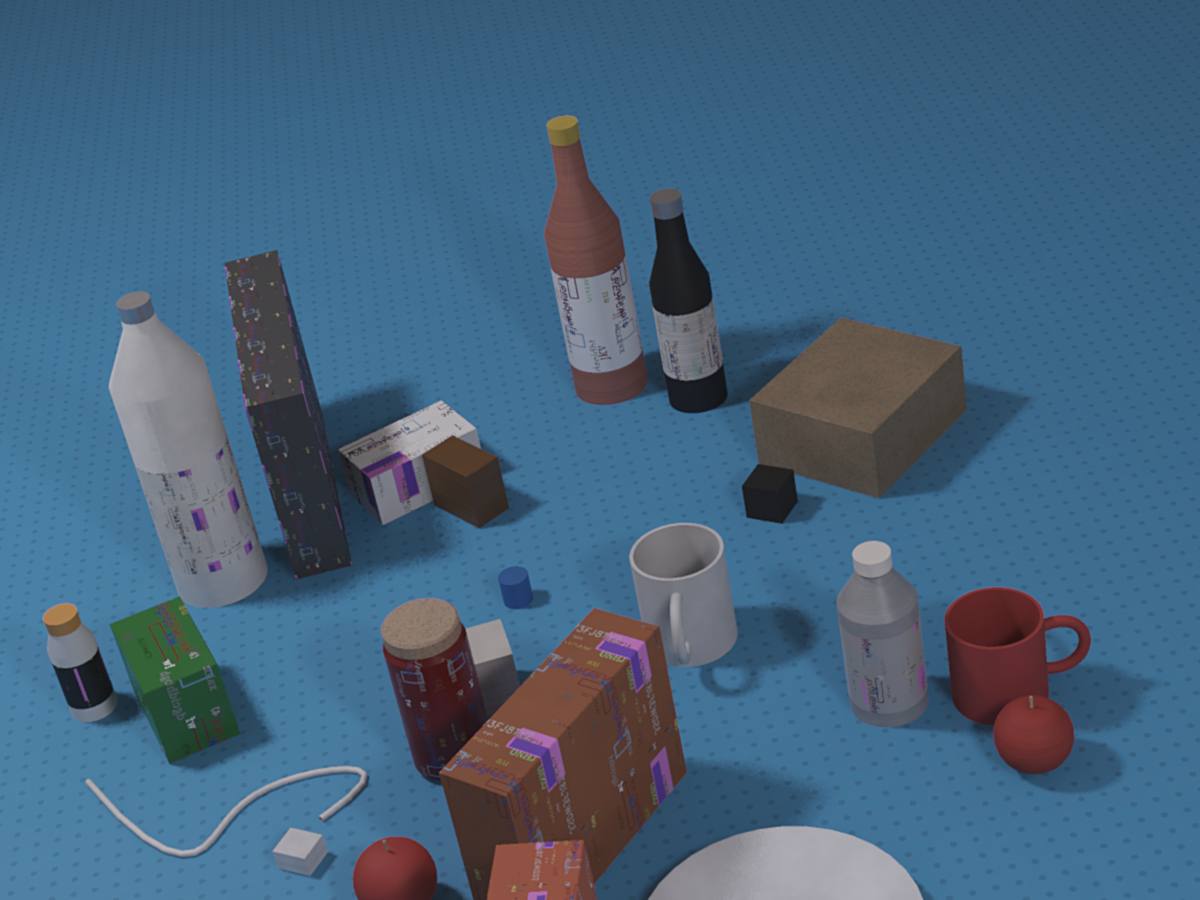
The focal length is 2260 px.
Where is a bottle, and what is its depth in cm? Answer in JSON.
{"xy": [78, 665], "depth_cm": 197.4}
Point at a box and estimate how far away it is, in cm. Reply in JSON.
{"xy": [859, 406], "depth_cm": 209.0}
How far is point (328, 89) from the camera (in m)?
3.072
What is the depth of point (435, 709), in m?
1.814
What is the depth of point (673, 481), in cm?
217.0
